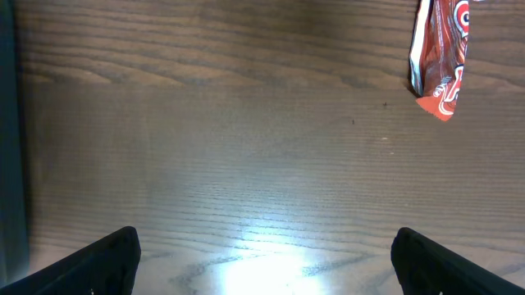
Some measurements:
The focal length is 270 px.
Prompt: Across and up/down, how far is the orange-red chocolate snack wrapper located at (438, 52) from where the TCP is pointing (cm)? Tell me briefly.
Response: 17.9 cm right and 4.2 cm up, roughly.

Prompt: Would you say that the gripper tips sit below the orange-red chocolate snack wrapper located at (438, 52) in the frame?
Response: Yes.

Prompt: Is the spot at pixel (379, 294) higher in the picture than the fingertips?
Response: No.

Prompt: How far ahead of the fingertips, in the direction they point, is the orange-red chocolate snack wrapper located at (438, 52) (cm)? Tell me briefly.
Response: Something like 21.7 cm.

